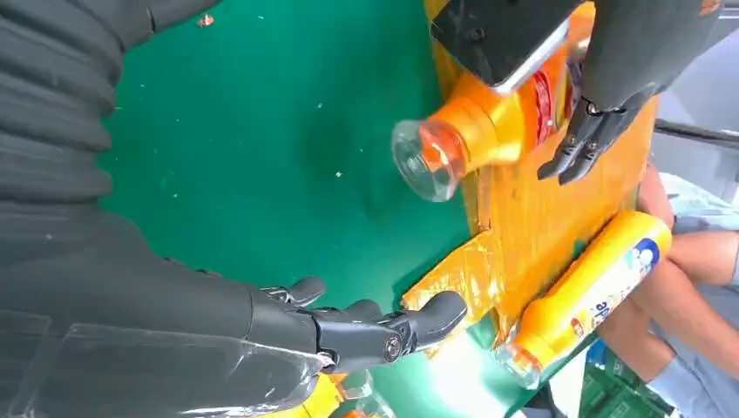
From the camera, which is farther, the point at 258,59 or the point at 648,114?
the point at 648,114

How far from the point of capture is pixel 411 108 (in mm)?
295

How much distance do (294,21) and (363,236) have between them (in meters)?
0.17

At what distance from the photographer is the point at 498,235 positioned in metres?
0.42

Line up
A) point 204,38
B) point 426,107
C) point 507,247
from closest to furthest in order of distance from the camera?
point 204,38
point 426,107
point 507,247

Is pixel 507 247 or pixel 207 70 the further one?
pixel 507 247

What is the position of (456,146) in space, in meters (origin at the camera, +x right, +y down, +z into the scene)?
(0.059, -0.045, 0.260)

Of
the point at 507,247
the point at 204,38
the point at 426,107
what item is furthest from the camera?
the point at 507,247

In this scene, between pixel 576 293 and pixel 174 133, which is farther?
pixel 576 293

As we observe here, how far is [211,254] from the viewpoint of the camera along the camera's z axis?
25.4 cm

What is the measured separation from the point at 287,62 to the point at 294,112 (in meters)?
0.03

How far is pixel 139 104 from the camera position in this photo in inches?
7.81

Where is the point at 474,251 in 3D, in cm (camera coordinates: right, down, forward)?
(11.1, 4.2, 40.2)

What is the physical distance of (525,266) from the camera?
476 millimetres

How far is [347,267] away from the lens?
12.82 inches

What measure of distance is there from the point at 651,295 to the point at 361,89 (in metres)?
0.58

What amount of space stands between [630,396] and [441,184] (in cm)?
280.4

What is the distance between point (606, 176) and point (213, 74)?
49.1 centimetres

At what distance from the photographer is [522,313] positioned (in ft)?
1.72

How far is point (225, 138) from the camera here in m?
0.23

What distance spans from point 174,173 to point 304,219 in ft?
0.31

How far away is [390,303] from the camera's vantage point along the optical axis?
0.38 meters

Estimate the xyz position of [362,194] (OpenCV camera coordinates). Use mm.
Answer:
(-6, -14, 303)
